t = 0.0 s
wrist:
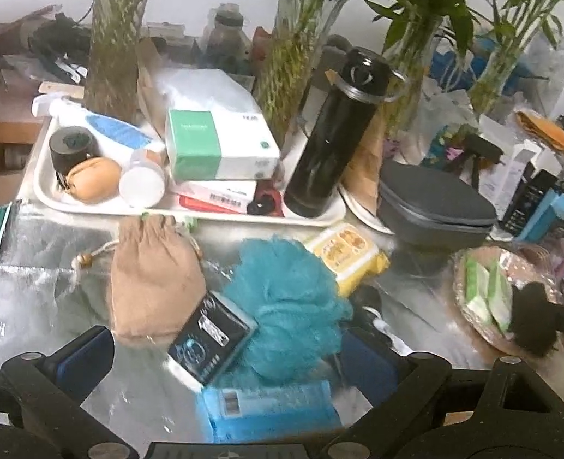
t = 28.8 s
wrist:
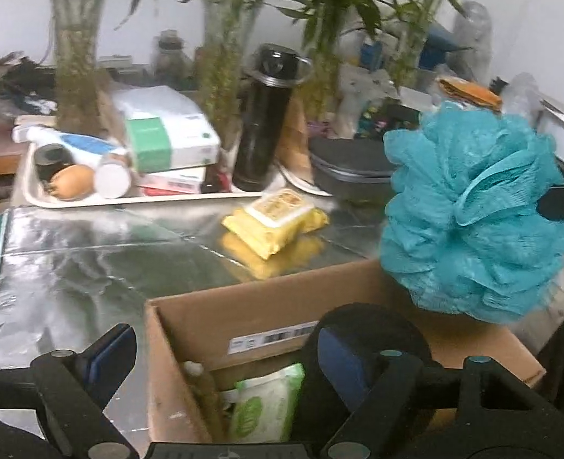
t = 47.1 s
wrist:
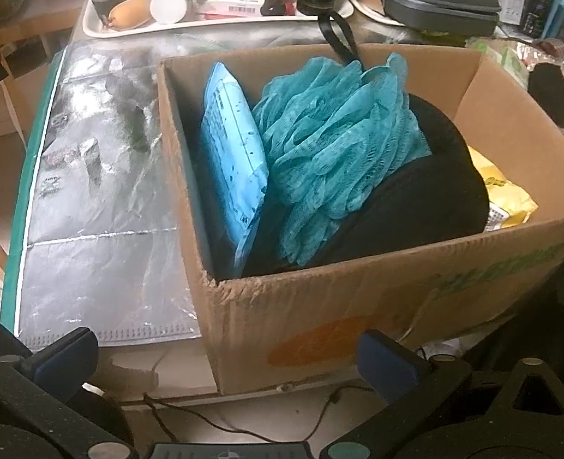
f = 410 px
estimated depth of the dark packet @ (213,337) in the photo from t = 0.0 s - 0.327 m
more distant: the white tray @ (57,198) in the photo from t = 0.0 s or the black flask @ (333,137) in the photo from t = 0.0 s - the black flask
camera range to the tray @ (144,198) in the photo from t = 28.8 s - 0.563 m
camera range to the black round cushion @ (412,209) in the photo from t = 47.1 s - 0.209 m
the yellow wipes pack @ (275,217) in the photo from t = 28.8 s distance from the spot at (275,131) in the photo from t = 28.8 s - 0.150 m
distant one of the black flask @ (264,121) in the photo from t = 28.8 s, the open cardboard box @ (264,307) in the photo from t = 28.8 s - the black flask
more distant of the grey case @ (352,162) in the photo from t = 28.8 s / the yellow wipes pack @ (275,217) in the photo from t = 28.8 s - the grey case
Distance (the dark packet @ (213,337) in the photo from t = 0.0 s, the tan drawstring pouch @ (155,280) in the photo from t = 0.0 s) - 0.093 m
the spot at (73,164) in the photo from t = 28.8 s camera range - 0.567 m
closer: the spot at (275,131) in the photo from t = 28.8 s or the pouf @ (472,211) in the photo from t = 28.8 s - the pouf @ (472,211) in the photo from t = 28.8 s
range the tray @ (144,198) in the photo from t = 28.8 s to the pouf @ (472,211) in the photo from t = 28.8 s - 0.481 m
